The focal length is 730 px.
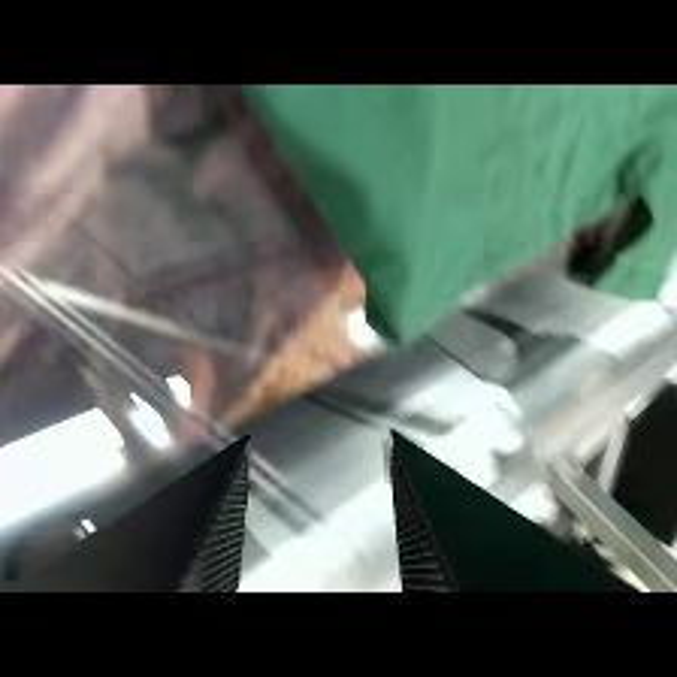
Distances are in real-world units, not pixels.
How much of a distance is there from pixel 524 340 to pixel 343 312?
7.14 inches

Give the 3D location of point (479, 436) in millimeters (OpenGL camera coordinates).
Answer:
(107, -57, -473)

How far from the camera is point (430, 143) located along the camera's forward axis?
27.4 centimetres

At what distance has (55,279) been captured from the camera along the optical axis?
0.755ft

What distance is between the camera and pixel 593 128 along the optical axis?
0.386 m

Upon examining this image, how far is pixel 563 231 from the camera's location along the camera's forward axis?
41.6cm

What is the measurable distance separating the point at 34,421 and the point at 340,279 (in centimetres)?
14.1

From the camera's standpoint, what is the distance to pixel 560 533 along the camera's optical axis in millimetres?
661

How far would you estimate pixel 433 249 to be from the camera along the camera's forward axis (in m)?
0.310

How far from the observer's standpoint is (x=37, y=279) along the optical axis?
8.89 inches

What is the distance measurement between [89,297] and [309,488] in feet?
0.566

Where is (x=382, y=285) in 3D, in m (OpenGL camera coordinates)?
(0.027, 0.026, -0.297)

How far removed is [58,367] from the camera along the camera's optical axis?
9.68 inches

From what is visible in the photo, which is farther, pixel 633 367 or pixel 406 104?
pixel 633 367

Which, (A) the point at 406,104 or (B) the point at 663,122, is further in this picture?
(B) the point at 663,122

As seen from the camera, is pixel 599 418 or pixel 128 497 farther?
pixel 599 418

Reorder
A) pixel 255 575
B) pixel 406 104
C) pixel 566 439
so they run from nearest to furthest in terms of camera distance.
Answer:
pixel 406 104 < pixel 255 575 < pixel 566 439

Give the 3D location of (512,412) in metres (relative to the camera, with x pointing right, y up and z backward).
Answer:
(0.134, -0.043, -0.494)

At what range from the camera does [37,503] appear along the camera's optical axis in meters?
0.265

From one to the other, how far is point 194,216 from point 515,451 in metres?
0.355

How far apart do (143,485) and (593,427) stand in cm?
42.5

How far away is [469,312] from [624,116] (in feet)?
0.453

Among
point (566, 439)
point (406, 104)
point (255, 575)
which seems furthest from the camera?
point (566, 439)
